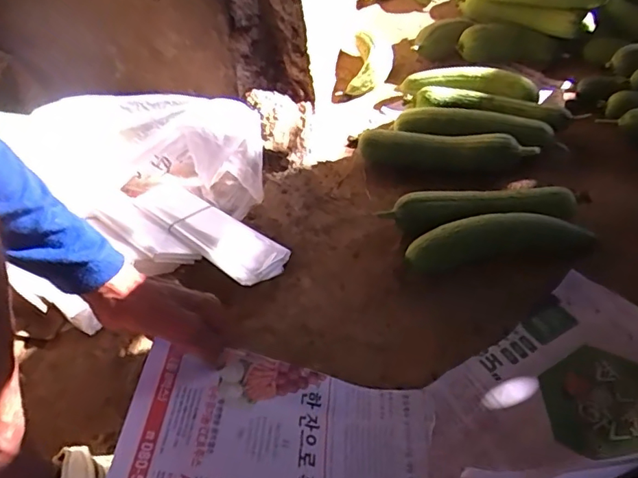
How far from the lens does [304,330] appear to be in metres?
0.575

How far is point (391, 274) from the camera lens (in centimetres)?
59.5

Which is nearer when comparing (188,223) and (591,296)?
(591,296)

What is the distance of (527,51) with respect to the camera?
2.880ft

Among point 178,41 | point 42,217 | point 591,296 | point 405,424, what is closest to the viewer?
point 42,217

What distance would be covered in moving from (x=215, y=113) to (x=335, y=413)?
425 mm

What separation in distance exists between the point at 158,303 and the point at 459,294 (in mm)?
312

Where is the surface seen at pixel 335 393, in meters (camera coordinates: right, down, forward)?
(0.016, 0.150, 0.501)

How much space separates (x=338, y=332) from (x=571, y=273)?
0.886ft

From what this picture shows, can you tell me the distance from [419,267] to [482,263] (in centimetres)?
6.9

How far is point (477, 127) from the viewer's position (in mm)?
698

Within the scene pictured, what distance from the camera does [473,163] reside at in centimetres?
69.7

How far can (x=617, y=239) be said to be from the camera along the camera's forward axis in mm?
609

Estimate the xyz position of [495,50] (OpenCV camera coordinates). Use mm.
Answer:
(303, -323, 886)

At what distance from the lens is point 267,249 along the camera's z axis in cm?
63.6

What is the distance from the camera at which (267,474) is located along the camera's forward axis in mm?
426

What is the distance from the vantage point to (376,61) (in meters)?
0.902

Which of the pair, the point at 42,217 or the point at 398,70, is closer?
the point at 42,217

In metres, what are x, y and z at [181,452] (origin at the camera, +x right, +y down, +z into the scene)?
(-0.111, 0.173, 0.422)

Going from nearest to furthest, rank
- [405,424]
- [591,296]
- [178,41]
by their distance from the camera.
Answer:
[405,424] → [591,296] → [178,41]

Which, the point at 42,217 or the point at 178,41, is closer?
the point at 42,217

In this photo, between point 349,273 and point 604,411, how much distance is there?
0.964ft

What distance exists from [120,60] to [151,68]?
4.9 centimetres
